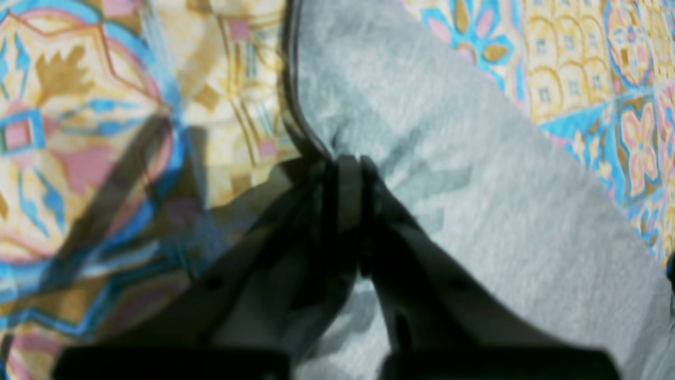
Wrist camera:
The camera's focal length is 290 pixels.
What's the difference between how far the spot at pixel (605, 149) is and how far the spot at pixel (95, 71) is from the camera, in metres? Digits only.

0.120

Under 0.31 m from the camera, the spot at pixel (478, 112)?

yes

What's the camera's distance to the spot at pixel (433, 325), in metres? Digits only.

0.063

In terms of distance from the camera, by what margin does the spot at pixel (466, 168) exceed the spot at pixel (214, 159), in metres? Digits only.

0.048

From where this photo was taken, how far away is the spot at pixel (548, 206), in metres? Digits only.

0.180

